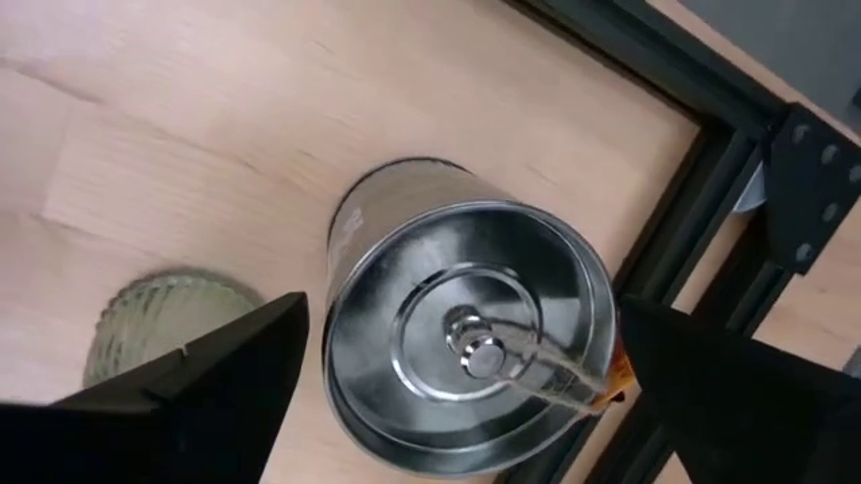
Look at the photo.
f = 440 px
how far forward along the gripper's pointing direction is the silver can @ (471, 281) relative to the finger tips It's 1.7 centimetres.
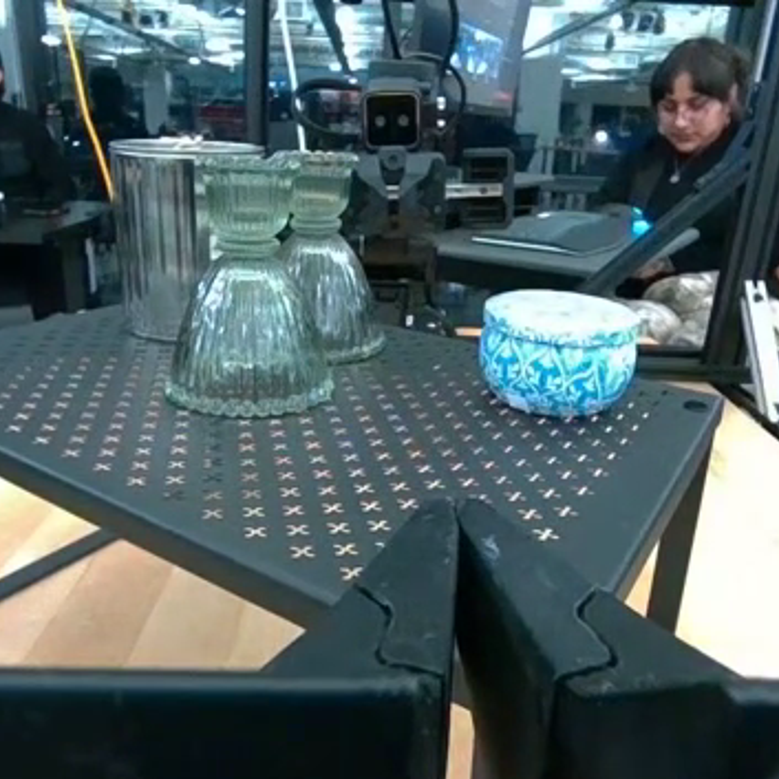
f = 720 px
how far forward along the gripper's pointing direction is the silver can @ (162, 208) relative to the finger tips It's 25.2 centimetres.
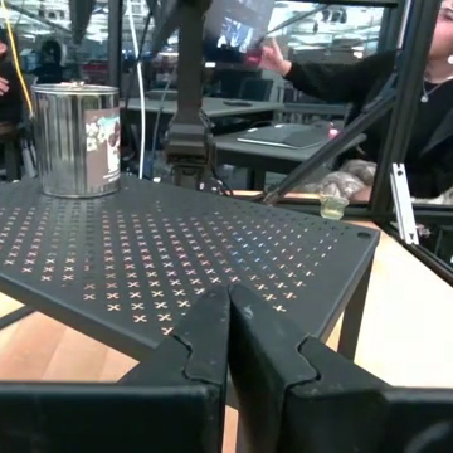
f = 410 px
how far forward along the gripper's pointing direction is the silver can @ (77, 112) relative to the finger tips It's 25.2 centimetres.
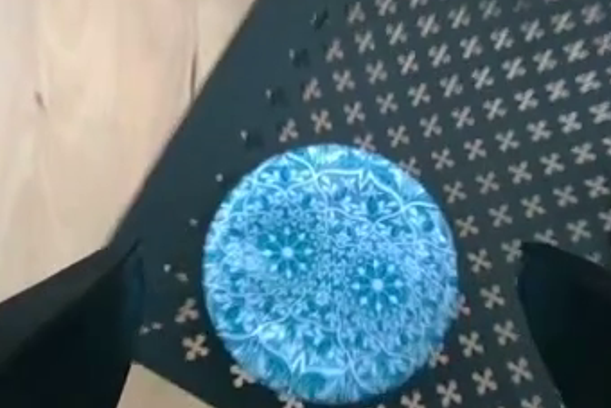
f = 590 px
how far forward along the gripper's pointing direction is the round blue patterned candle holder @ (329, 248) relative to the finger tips It's 3.0 centimetres.
